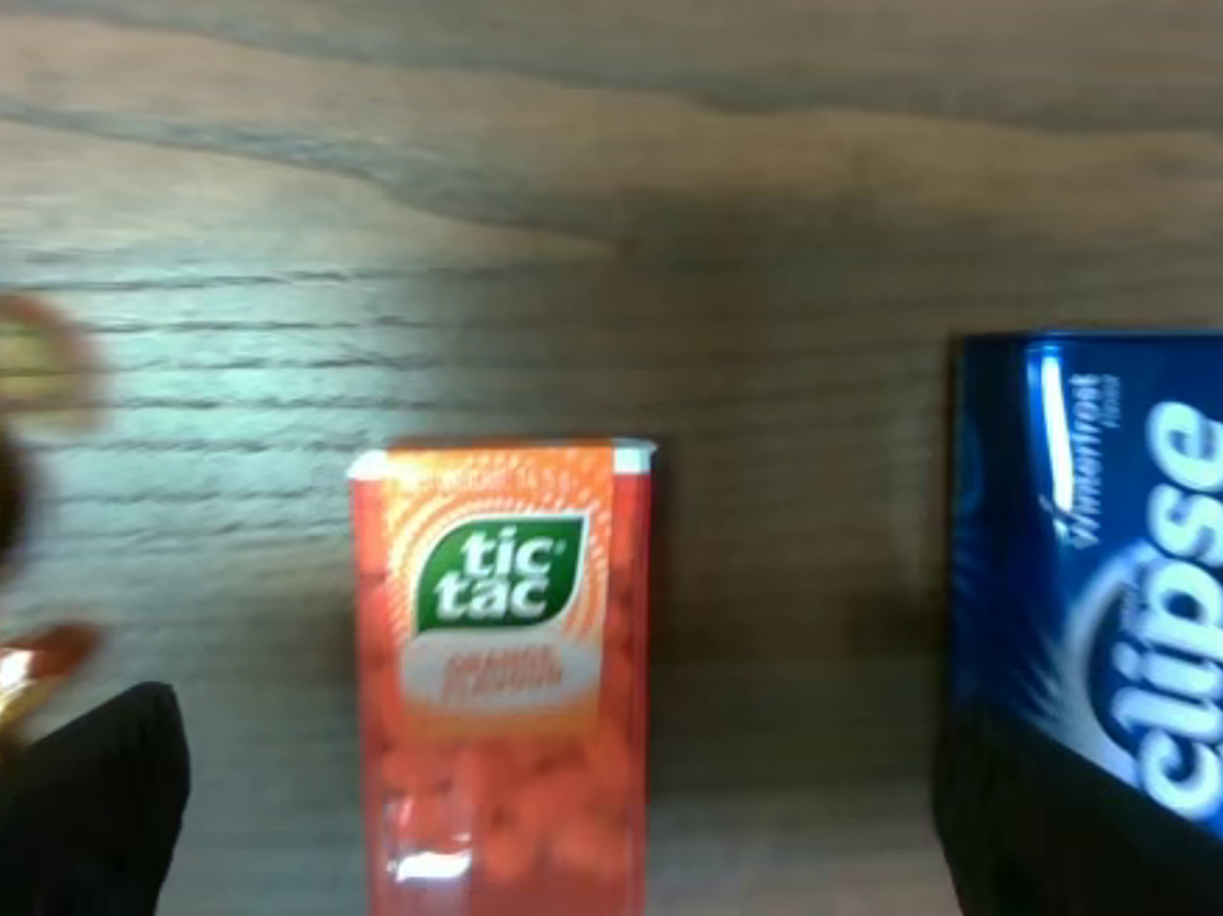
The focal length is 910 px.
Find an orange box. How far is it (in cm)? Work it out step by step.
Pixel: (501, 526)
Edges: (361, 678), (646, 678)
Span in the image = 646 − 361 = 285 px
Real span ≈ 3.4 cm
Depth = focal length × real span ÷ span in the image = 910 × 3.4 ÷ 285 = 10.9 cm
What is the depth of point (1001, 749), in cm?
8.0
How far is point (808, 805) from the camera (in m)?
0.135
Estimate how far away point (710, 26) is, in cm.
12.6
